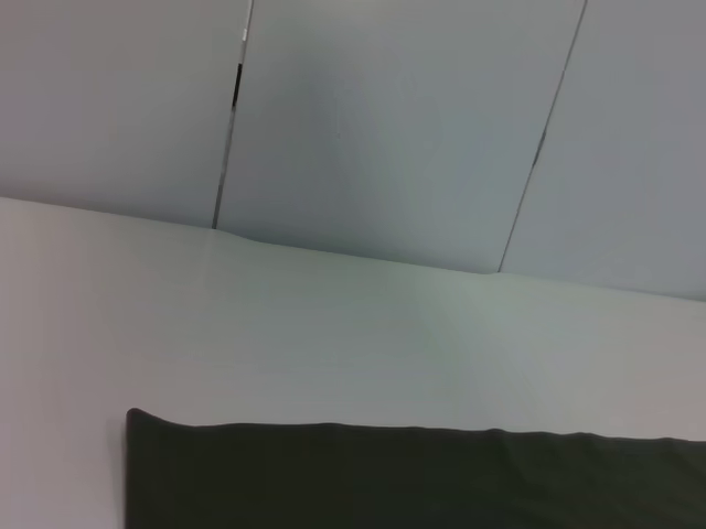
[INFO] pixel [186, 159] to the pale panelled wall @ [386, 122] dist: 23.8 cm
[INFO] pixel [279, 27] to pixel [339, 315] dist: 32.7 cm
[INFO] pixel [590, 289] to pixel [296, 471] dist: 66.3 cm
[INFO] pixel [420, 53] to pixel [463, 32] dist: 5.5 cm
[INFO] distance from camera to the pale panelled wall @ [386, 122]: 80.3 cm
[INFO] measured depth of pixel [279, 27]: 73.7 cm
